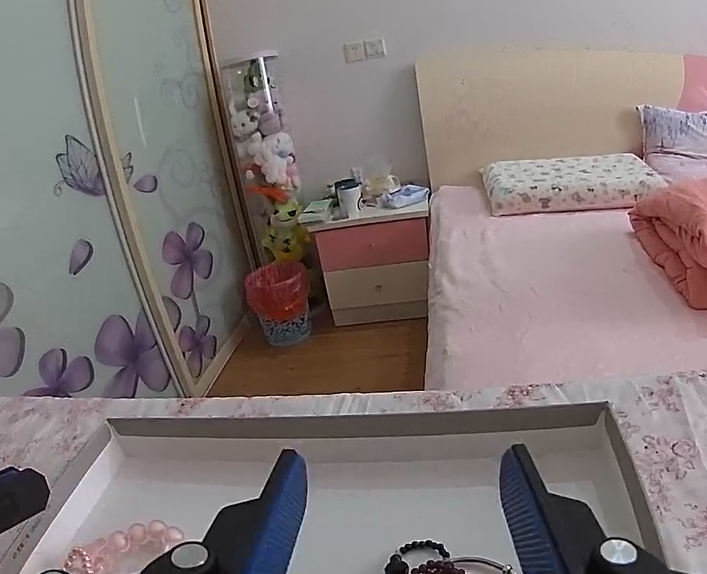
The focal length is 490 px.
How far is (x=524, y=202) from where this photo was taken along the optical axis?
63.13 inches

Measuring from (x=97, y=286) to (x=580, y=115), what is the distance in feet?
6.29

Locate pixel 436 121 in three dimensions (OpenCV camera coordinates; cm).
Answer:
(33.3, -70.1, 197.3)

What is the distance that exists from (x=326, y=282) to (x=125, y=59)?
1192 mm

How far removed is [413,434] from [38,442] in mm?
341

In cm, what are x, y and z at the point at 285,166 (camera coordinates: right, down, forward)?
(-29.2, -51.4, 205.7)

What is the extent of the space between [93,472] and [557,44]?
2182mm

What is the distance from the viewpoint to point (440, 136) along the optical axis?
1991 millimetres

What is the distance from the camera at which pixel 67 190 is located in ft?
4.05

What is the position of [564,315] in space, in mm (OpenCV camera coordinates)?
(453, 56, 997)

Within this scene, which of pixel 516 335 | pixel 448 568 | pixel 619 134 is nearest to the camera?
pixel 448 568

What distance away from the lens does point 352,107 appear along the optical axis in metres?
2.08

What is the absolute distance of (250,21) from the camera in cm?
199.0

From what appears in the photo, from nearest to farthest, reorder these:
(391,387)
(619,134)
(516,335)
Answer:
(516,335), (391,387), (619,134)

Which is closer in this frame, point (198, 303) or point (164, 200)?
point (164, 200)

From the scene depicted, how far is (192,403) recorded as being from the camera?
381 mm

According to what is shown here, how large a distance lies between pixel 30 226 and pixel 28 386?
406 mm

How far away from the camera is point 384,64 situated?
198.7cm

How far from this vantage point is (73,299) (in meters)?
1.24

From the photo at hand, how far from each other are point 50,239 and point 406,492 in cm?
127.8

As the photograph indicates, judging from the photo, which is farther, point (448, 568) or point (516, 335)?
point (516, 335)

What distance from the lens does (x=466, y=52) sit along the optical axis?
1.89 m

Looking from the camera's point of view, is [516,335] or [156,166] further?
[156,166]
